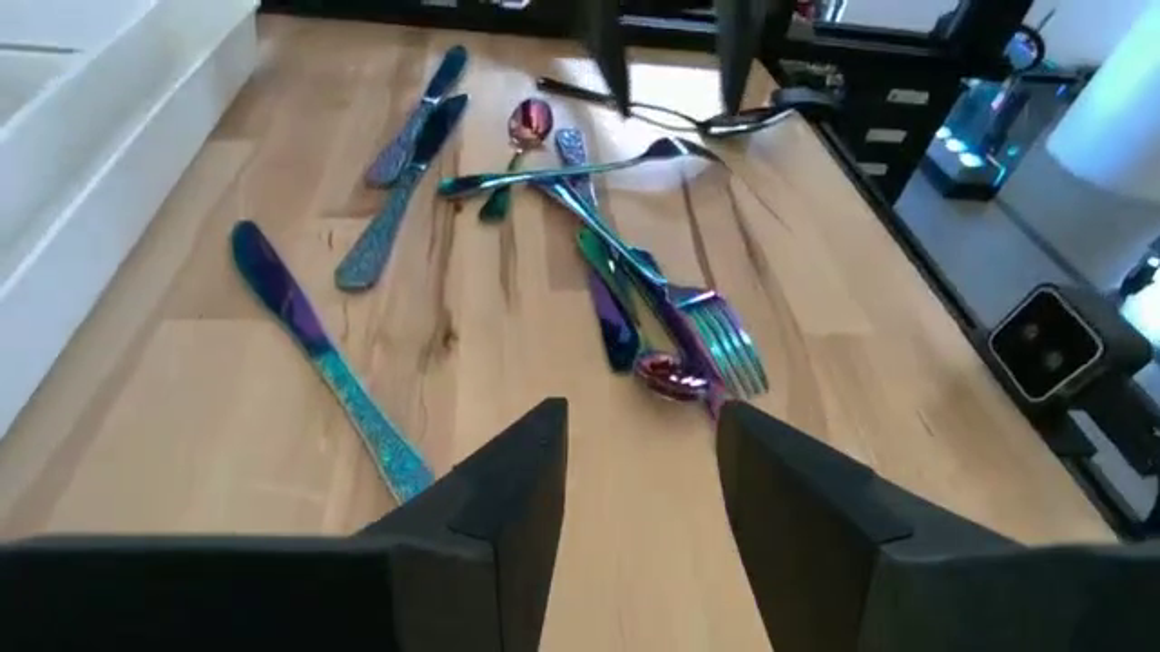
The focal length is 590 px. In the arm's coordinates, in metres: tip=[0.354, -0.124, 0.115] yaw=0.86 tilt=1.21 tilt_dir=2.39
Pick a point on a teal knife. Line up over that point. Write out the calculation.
Teal knife: pixel (405, 471)
Where the gripper would land: below the picture
Error right in the picture ≈ -0.066 m
Error up in the picture ≈ 0.060 m
Picture right, in the arm's axes = (cos(yaw), sin(yaw)) = (cos(0.86), sin(0.86)) = (0.652, 0.758)
Picture up, in the arm's axes = (-sin(yaw), cos(yaw)) = (-0.758, 0.652)
Move = error right * picture right + error up * picture up = -0.066 * (0.652, 0.758) + 0.060 * (-0.758, 0.652) = (-0.089, -0.011) m
Goal = tip + move = (0.354, -0.124) + (-0.089, -0.011) = (0.265, -0.135) m
Length of the move = sqrt((-0.089)^2 + (-0.011)^2) = 0.090 m
Lined up before moving (within 0.02 m)? 0.090 >= 0.02, so no
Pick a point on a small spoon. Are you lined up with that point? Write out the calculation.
Small spoon: pixel (530, 124)
Where the gripper would land: below the picture
Error right in the picture ≈ -0.042 m
Error up in the picture ≈ 0.332 m
Picture right, in the arm's axes = (cos(yaw), sin(yaw)) = (cos(0.86), sin(0.86)) = (0.652, 0.758)
Picture up, in the arm's axes = (-sin(yaw), cos(yaw)) = (-0.758, 0.652)
Move = error right * picture right + error up * picture up = -0.042 * (0.652, 0.758) + 0.332 * (-0.758, 0.652) = (-0.279, 0.185) m
Goal = tip + move = (0.354, -0.124) + (-0.279, 0.185) = (0.075, 0.061) m
Length of the move = sqrt((-0.279)^2 + 0.185^2) = 0.335 m
Lined up (within 0.02 m)? 0.335 >= 0.02, so no
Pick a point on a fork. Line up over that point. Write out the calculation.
Fork: pixel (671, 147)
Where the gripper would land: below the picture
Error right in the picture ≈ 0.058 m
Error up in the picture ≈ 0.328 m
Picture right, in the arm's axes = (cos(yaw), sin(yaw)) = (cos(0.86), sin(0.86)) = (0.652, 0.758)
Picture up, in the arm's axes = (-sin(yaw), cos(yaw)) = (-0.758, 0.652)
Move = error right * picture right + error up * picture up = 0.058 * (0.652, 0.758) + 0.328 * (-0.758, 0.652) = (-0.211, 0.258) m
Goal = tip + move = (0.354, -0.124) + (-0.211, 0.258) = (0.143, 0.134) m
Length of the move = sqrt((-0.211)^2 + 0.258^2) = 0.333 m
Lined up before moving (within 0.02 m)? 0.333 >= 0.02, so no
